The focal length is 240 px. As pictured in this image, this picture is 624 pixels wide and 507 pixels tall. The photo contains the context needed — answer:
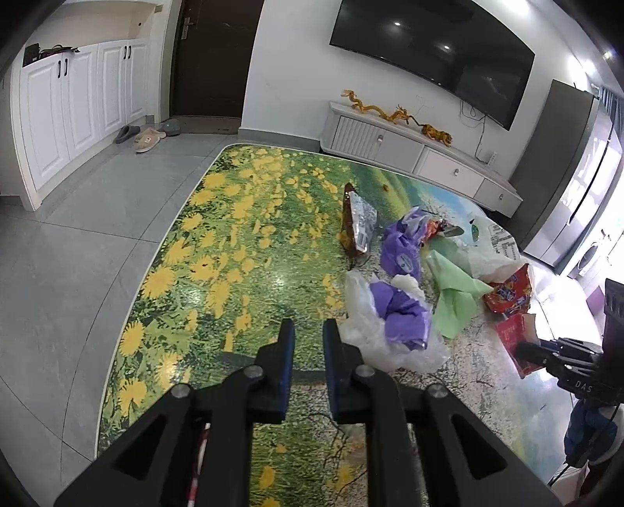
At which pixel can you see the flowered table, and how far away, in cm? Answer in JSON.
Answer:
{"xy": [234, 273], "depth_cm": 20.5}

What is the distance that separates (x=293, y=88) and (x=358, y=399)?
176.7 cm

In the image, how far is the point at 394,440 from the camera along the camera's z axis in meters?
0.04

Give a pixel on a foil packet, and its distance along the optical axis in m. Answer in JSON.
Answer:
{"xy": [357, 226], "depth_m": 0.238}

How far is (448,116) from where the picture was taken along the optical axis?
4.415 feet

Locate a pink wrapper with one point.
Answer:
(515, 343)

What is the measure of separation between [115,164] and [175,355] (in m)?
1.70

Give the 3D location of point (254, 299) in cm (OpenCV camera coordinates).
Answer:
(-4.5, 3.0, 19.2)

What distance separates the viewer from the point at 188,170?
1.17 meters

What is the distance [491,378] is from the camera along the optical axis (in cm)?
17.4

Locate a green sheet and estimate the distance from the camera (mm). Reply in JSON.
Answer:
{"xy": [452, 304], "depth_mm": 209}

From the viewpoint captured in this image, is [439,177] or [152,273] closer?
[152,273]

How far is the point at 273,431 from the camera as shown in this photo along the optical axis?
0.411 feet

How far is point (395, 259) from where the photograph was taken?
0.23 meters

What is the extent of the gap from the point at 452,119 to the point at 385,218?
1792 mm

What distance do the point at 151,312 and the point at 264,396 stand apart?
5.68 inches

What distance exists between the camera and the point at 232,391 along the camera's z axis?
0.214 feet

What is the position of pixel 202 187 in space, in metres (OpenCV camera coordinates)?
(-0.141, -0.100, 0.284)

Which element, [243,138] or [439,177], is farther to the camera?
[243,138]

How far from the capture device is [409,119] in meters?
1.37

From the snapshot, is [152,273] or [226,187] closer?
[152,273]
